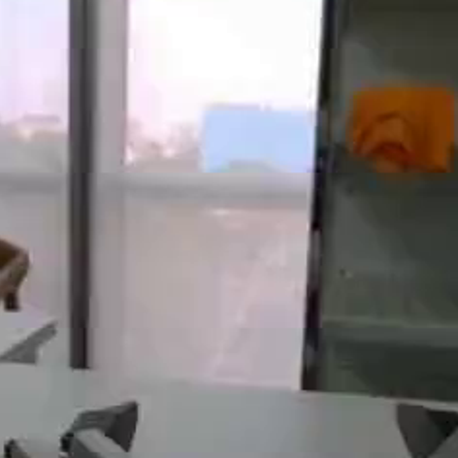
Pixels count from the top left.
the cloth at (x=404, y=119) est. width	17.8 cm
